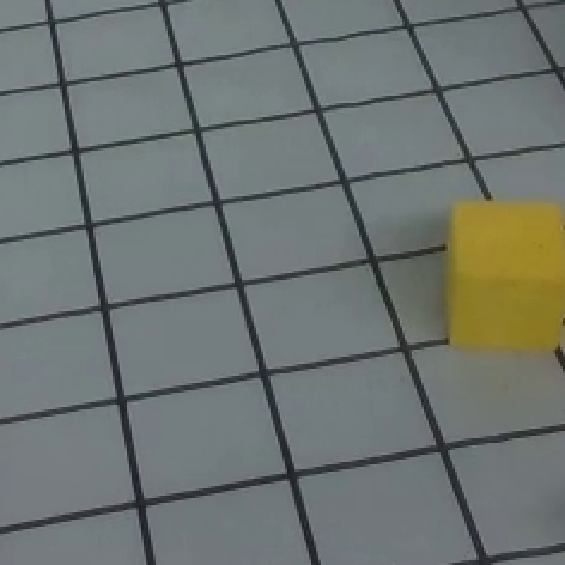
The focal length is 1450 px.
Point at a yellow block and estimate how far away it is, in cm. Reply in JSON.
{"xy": [506, 264], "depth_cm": 48.9}
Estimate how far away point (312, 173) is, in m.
0.58
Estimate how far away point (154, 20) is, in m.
0.66
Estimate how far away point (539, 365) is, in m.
0.51
